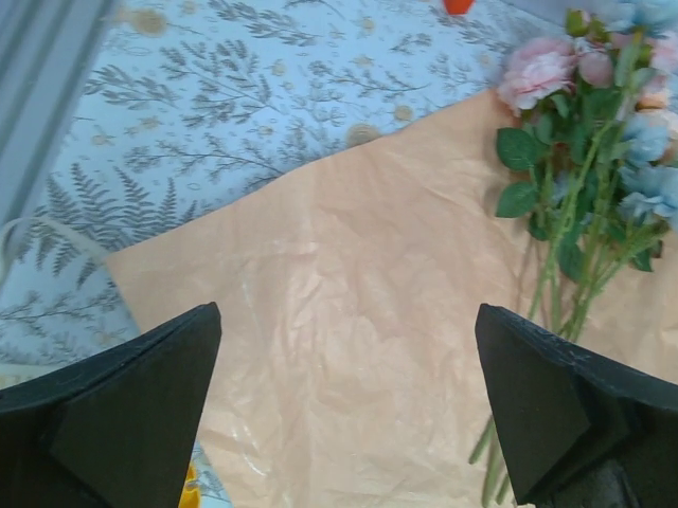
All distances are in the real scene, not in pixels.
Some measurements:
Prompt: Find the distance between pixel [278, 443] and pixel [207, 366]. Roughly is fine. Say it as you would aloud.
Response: twenty-three centimetres

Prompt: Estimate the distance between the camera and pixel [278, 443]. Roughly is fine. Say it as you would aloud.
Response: thirty-four centimetres

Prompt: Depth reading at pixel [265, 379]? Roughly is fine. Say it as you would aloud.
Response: thirty-five centimetres

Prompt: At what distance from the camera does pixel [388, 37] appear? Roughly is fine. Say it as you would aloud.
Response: forty-eight centimetres

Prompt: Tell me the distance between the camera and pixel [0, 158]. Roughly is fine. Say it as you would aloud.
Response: thirty-seven centimetres

